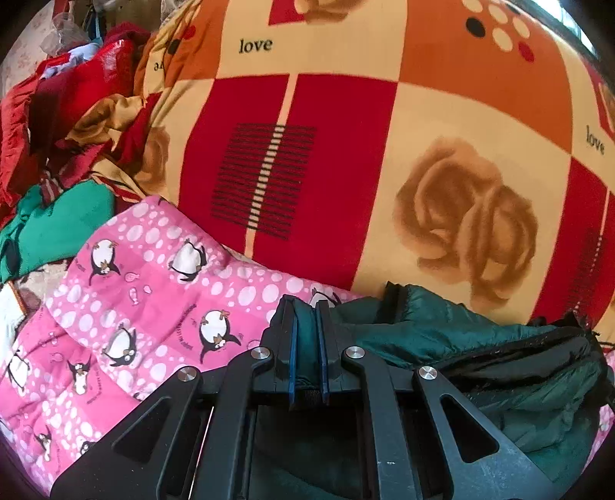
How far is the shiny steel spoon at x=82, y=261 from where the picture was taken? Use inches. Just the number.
no shiny steel spoon in this image

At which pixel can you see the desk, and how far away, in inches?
no desk in this image

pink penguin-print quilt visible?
yes

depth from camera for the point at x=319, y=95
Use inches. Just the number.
9.5

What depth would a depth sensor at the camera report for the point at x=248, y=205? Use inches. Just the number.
11.3

